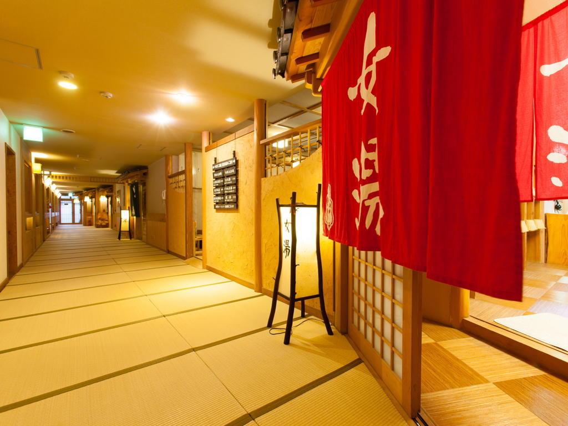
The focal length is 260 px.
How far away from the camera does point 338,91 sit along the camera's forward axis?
1921mm

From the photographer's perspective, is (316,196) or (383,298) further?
(316,196)

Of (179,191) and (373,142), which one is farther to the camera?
(179,191)

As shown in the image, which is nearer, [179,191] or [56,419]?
[56,419]

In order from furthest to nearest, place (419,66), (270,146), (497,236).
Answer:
1. (270,146)
2. (419,66)
3. (497,236)

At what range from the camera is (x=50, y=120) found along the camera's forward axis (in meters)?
4.66

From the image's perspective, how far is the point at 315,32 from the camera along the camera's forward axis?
82.4 inches

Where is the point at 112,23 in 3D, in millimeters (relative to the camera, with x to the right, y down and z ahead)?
(-1509, -1675, 2250)

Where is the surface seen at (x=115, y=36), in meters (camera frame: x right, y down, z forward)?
(-1.60, -1.68, 2.42)

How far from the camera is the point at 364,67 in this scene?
4.84 ft

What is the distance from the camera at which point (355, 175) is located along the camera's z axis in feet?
5.37

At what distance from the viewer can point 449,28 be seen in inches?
34.1

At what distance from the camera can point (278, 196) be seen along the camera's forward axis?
3.48 m

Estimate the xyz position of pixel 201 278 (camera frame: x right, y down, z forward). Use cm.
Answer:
(-152, 120, 469)

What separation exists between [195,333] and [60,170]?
469 inches

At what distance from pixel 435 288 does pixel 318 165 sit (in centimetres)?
183

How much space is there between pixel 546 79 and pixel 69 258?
8853 mm

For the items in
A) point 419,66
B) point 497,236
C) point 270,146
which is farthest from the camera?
point 270,146

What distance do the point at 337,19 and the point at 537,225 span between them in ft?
18.1

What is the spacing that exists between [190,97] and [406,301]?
378cm

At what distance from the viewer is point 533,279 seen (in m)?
3.88

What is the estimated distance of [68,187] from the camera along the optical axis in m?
18.1

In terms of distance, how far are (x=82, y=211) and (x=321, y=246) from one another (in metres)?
28.5
